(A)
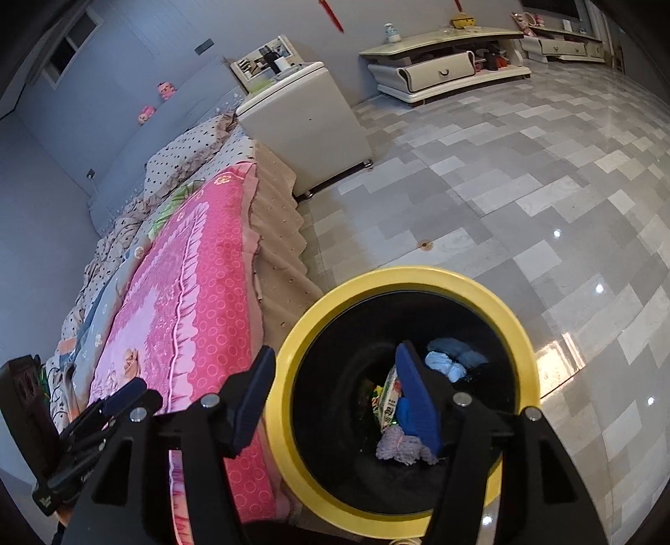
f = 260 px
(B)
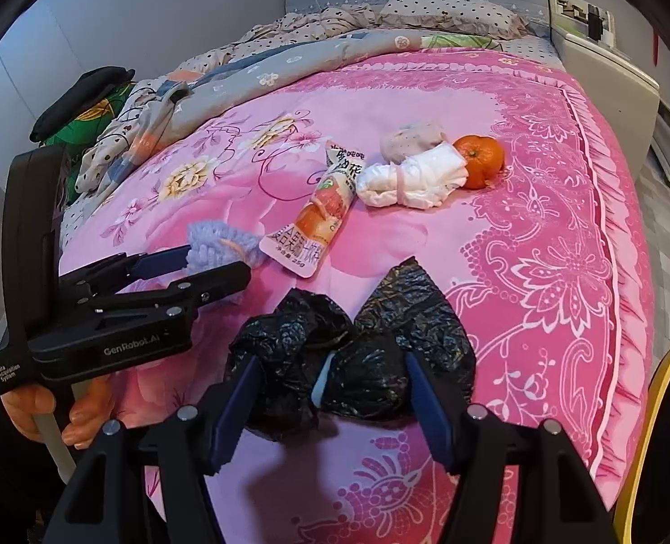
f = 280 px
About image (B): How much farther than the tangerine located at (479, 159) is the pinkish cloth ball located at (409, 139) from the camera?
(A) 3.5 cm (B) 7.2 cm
A
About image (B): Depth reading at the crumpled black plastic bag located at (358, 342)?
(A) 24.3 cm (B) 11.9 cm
B
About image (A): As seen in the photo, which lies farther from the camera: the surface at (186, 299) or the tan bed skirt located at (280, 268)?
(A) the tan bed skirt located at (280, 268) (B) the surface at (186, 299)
A
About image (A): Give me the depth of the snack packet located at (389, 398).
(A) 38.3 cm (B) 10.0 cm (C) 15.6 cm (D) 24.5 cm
A
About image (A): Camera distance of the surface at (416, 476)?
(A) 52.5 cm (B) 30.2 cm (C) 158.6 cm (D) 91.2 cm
B
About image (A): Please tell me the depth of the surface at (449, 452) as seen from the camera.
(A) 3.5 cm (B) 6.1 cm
B
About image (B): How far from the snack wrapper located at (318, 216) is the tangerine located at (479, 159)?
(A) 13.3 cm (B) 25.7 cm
A
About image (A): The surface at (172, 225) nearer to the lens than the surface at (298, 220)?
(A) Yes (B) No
A
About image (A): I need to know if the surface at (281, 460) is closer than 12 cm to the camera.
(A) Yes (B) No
B
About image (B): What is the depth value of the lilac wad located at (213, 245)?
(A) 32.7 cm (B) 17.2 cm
B
